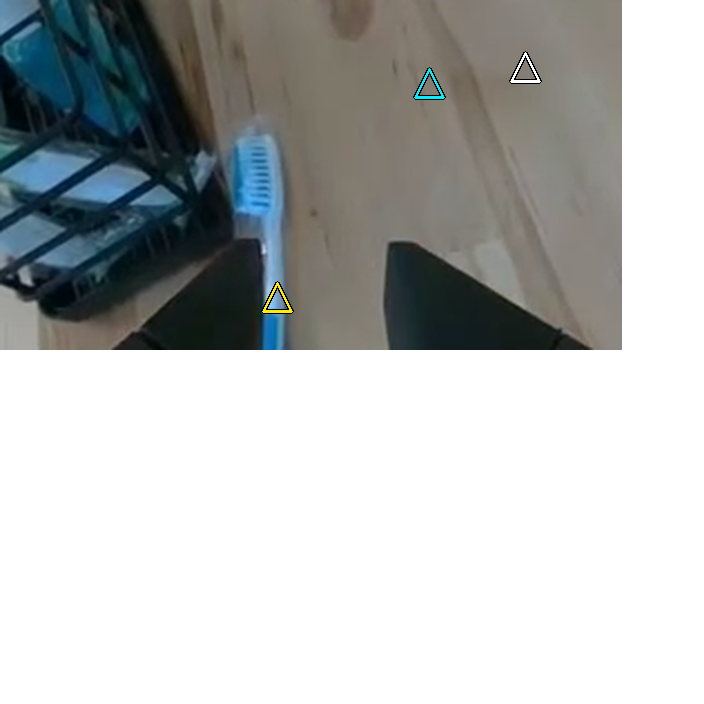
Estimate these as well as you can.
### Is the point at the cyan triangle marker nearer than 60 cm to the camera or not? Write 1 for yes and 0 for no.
1

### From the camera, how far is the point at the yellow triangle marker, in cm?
24.7 cm

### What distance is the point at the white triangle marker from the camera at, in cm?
25.7 cm

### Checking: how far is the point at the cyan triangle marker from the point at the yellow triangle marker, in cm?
9.4 cm

